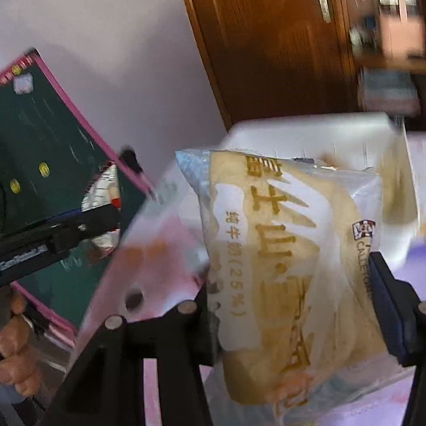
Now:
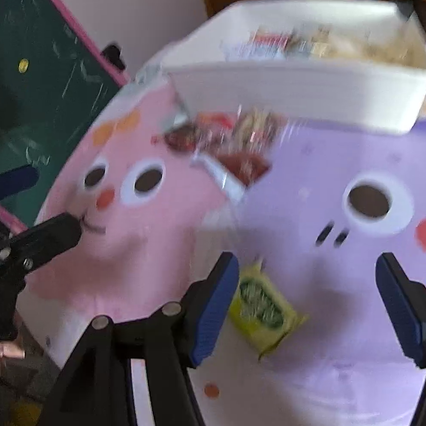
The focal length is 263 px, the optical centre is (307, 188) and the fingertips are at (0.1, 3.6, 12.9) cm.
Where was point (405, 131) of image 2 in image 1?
[400, 266]
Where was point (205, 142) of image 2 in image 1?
[227, 282]
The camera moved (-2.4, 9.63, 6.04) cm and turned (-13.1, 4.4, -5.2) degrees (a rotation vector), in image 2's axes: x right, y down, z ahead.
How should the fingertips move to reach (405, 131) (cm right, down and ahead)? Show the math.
Match in image 1: (400, 266)
Lens distortion: too large to triangulate
Depth by eye: about 27.8 cm
Right of the camera: about 11.2 cm
Down from the camera: about -6.5 cm
From the fingertips = (right, down, depth) - fingertips = (11.2, -6.5, 27.8) - (0.1, 3.6, 12.9) = (11.1, -10.1, 14.9) cm
If I closed now, would that point be between the fingertips? no
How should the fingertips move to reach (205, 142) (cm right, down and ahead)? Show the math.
Match in image 1: (227, 282)
Lens distortion: too large to triangulate
Depth by eye: about 28.1 cm
Right of the camera: about -11.6 cm
Down from the camera: about -5.3 cm
From the fingertips = (right, down, depth) - fingertips = (-11.6, -5.3, 28.1) - (0.1, 3.6, 12.9) = (-11.7, -8.9, 15.2) cm
If I closed now, would that point be between the fingertips? no
